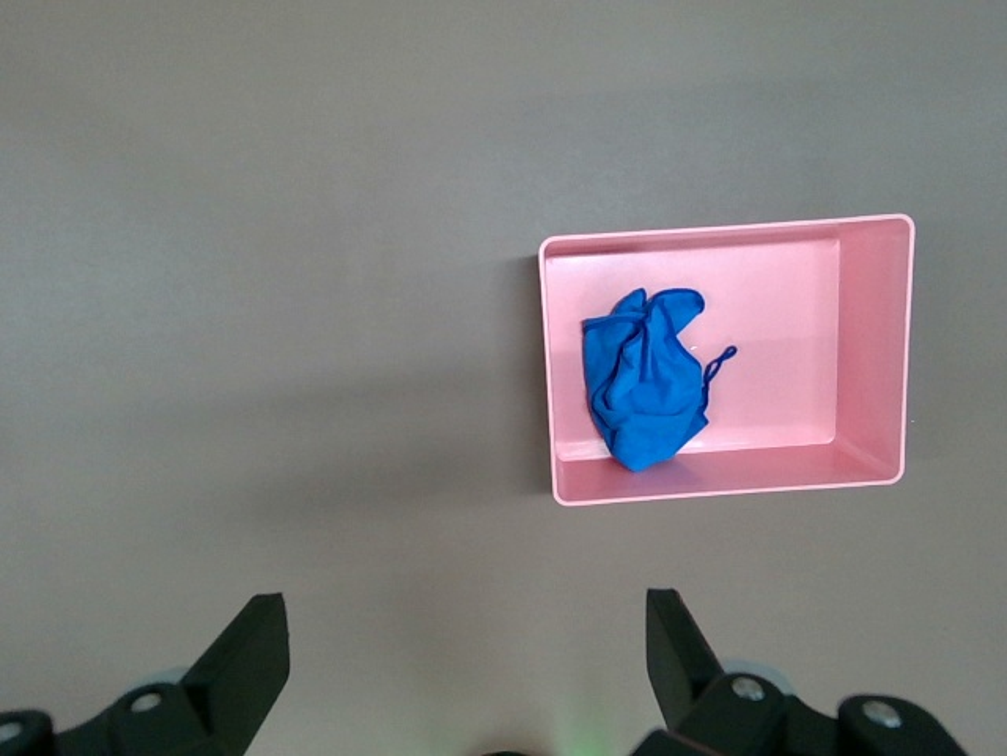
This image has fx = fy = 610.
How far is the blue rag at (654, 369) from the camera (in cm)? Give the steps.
True size: about 15.2 cm
Edge pixels: (616, 305), (694, 435)
Apparent size = sqrt((694 - 616)^2 + (435 - 305)^2) = 152 px
Distance = focal length * true size / apparent size = 610 * 15.2 / 152 = 61.0 cm
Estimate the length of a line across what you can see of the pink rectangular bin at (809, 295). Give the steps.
True size: about 32.6 cm
Edge pixels: (547, 372), (907, 349)
Apparent size = sqrt((907 - 547)^2 + (372 - 349)^2) = 361 px
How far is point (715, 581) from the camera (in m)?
0.669
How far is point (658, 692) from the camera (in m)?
0.138
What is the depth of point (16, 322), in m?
0.623
